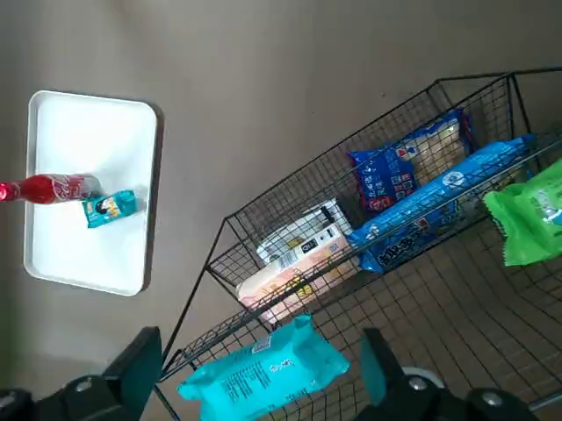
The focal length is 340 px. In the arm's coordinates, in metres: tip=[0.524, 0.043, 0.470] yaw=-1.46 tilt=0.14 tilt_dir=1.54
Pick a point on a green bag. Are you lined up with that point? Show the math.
Green bag: pixel (525, 210)
Spot straight below the gripper: (312, 221)
Error right in the image ≈ 0.149 m
Error up in the image ≈ 0.049 m
Image right, in the arm's axes = (cos(yaw), sin(yaw)) = (cos(-1.46), sin(-1.46)) = (0.111, -0.994)
Image up, in the arm's axes = (-sin(yaw), cos(yaw)) = (0.994, 0.111)
Move = error right × image right + error up × image up = 0.149 × (0.111, -0.994) + 0.049 × (0.994, 0.111) = (0.065, -0.143) m
Target = tip + move = (0.524, 0.043) + (0.065, -0.143) = (0.589, -0.100) m
Distance to move = √(0.065² + (-0.143)²) = 0.157 m
Lined up (within 0.02 m)? 0.157 ≥ 0.02, so no
